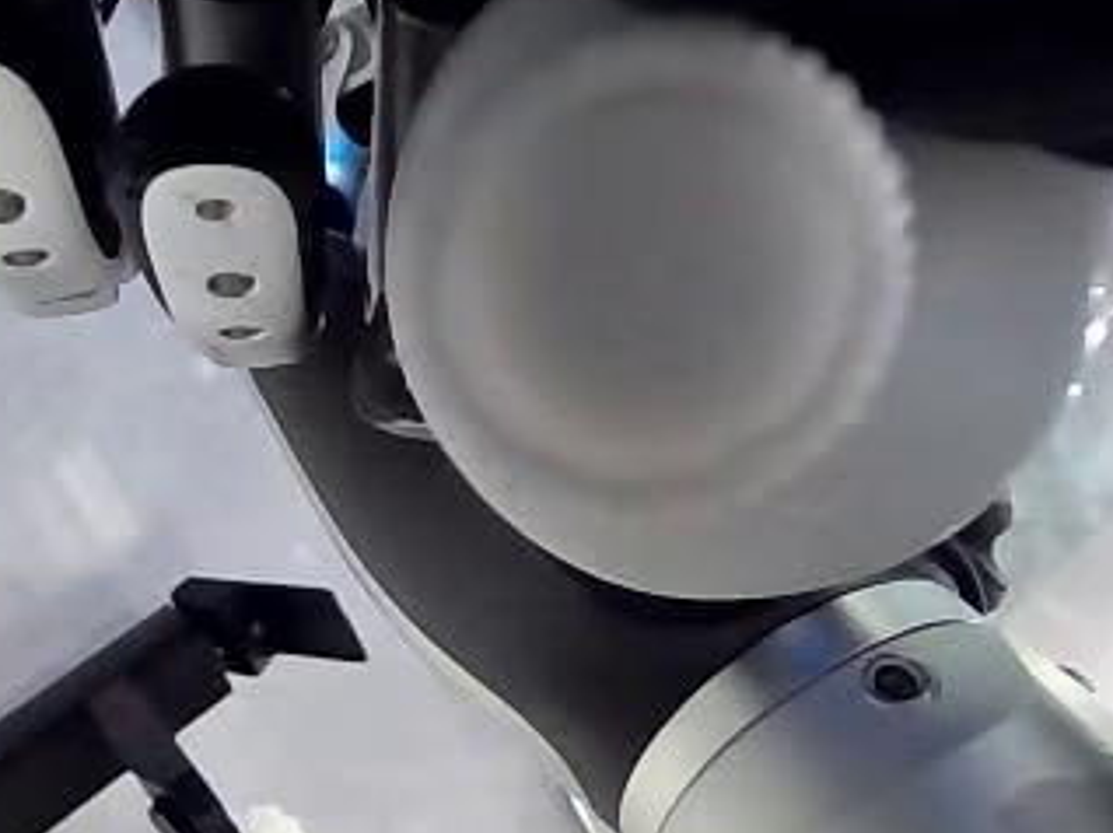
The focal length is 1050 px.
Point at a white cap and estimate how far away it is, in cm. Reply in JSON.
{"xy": [684, 278], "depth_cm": 6.7}
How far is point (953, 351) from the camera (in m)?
0.068
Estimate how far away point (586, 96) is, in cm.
6.2
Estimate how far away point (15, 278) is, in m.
0.114
